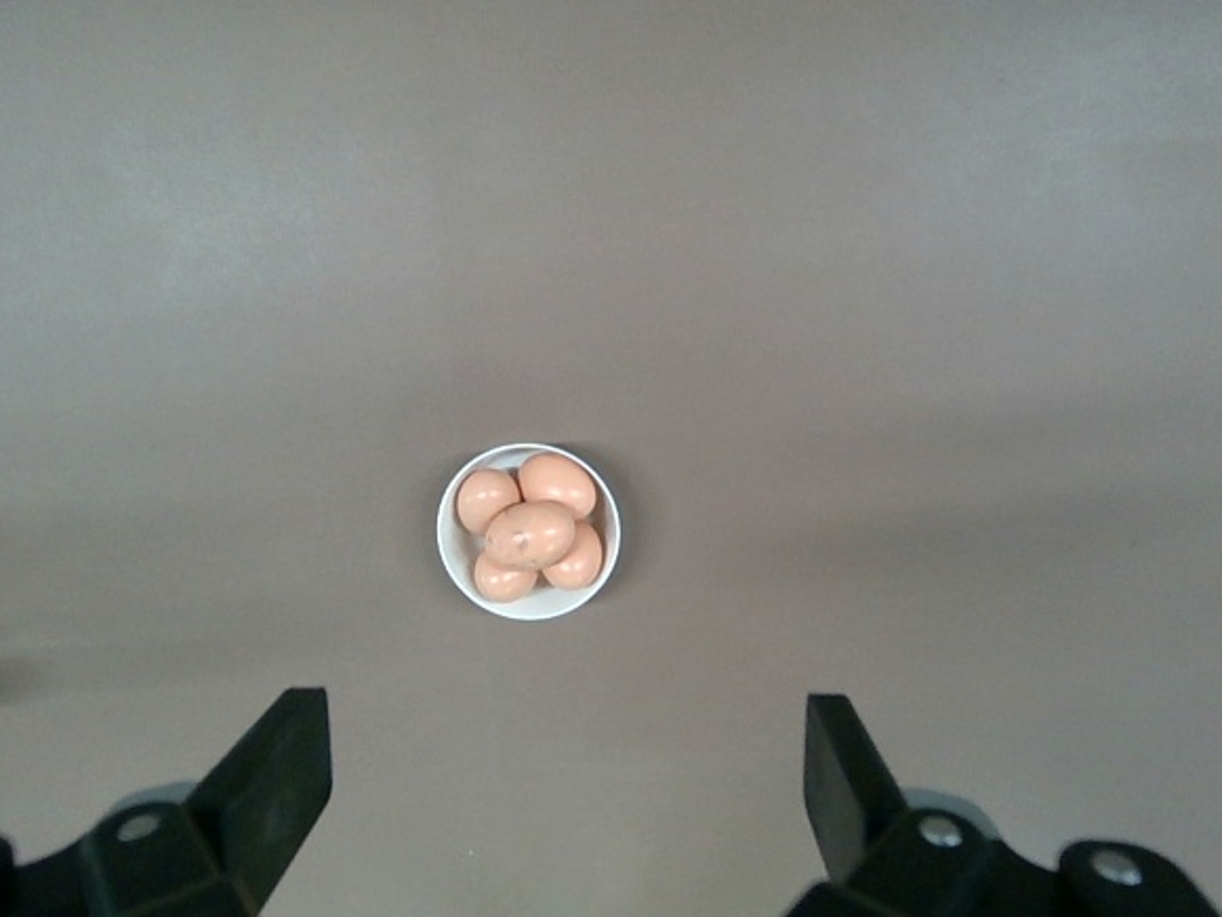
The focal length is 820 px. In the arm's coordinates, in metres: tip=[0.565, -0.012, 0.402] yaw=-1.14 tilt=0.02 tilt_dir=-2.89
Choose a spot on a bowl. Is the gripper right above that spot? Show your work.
Bowl: pixel (545, 602)
Going straight down, the gripper lands at: (608, 423)
Offset right in the picture ≈ -0.042 m
Offset up in the picture ≈ -0.114 m
Picture right, in the arm's axes = (cos(yaw), sin(yaw)) = (cos(-1.14), sin(-1.14)) = (0.418, -0.909)
Picture up, in the arm's axes = (-sin(yaw), cos(yaw)) = (0.909, 0.418)
Move = offset right × picture right + offset up × picture up = -0.042 × (0.418, -0.909) + (-0.114) × (0.909, 0.418) = (-0.121, -0.009) m
New position = tip + move = (0.565, -0.012) + (-0.121, -0.009) = (0.444, -0.021) m
Length of the move = √((-0.121)² + (-0.009)²) = 0.121 m
Lined up (within 0.02 m)? 0.121 ≥ 0.02, so no
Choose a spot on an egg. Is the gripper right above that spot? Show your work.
Egg: pixel (531, 537)
Going straight down, the gripper lands at: (608, 423)
Offset right in the picture ≈ -0.046 m
Offset up in the picture ≈ -0.056 m
Picture right, in the arm's axes = (cos(yaw), sin(yaw)) = (cos(-1.14), sin(-1.14)) = (0.418, -0.909)
Picture up, in the arm's axes = (-sin(yaw), cos(yaw)) = (0.909, 0.418)
Move = offset right × picture right + offset up × picture up = -0.046 × (0.418, -0.909) + (-0.056) × (0.909, 0.418) = (-0.070, 0.018) m
New position = tip + move = (0.565, -0.012) + (-0.070, 0.018) = (0.495, 0.006) m
Length of the move = √((-0.070)² + 0.018²) = 0.072 m
Lined up (within 0.02 m)? 0.072 ≥ 0.02, so no
